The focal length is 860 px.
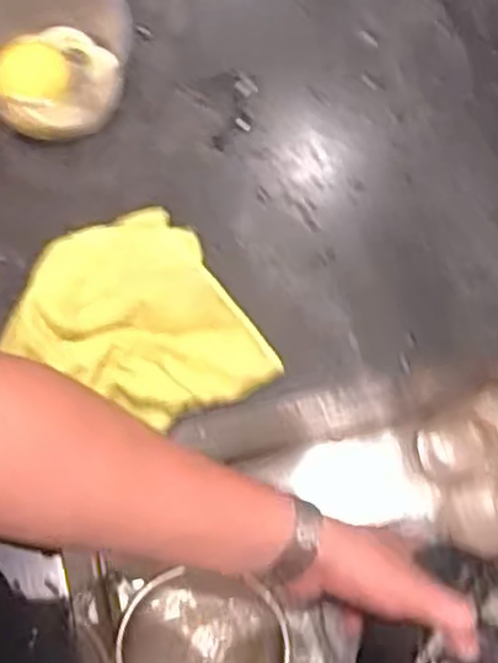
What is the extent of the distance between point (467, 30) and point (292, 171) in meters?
0.177

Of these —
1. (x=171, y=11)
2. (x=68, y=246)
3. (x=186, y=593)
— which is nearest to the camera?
(x=68, y=246)

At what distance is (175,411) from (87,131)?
21.8 centimetres

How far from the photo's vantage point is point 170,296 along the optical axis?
0.574 metres

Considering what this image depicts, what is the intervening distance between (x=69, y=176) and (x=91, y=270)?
8.9cm

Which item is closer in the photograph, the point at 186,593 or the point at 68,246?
the point at 68,246

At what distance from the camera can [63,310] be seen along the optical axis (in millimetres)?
556

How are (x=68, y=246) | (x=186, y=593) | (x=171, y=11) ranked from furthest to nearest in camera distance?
(x=186, y=593) > (x=171, y=11) > (x=68, y=246)

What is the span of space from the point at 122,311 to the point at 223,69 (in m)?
0.215

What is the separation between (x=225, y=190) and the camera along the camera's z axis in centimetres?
62.5

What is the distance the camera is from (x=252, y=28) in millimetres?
666

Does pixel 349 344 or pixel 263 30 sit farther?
pixel 263 30

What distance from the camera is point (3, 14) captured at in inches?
24.53

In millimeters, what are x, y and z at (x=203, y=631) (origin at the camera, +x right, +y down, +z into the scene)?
(-44, 291, 821)

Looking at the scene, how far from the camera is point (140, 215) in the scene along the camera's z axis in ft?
1.975

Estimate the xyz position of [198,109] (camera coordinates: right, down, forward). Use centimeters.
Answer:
(-3.8, -16.5, 64.3)

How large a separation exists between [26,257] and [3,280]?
0.074 feet

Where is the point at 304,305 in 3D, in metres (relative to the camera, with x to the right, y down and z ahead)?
(0.039, -0.018, 0.604)

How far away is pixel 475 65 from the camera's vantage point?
25.75 inches

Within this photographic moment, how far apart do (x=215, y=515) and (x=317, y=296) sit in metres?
0.191

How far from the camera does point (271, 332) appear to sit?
0.598 m

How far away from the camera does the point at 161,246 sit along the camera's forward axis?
23.08 inches

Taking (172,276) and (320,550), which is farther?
(172,276)
